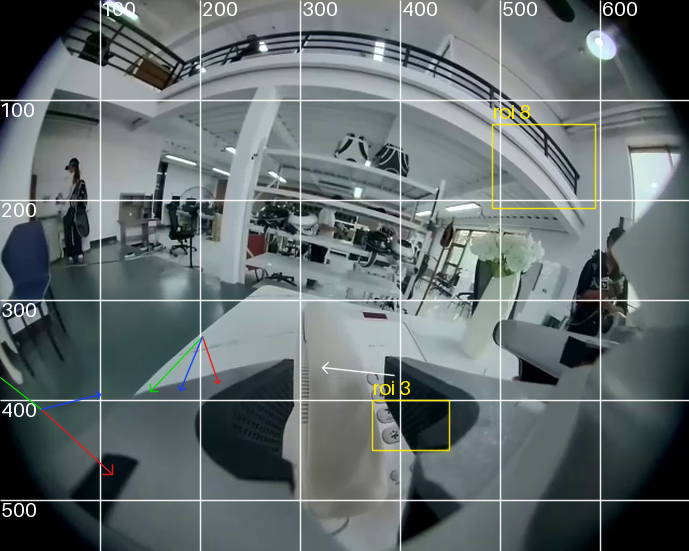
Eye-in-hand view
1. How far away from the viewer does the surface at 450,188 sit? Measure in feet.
9.8
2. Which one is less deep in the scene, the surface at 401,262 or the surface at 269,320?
surface at 269,320
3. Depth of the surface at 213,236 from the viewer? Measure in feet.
14.6
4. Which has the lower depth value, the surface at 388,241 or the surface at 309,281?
surface at 388,241
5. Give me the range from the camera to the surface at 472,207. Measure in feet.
8.7
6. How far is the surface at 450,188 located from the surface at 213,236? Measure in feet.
22.5
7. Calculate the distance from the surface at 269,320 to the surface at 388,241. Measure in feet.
5.5
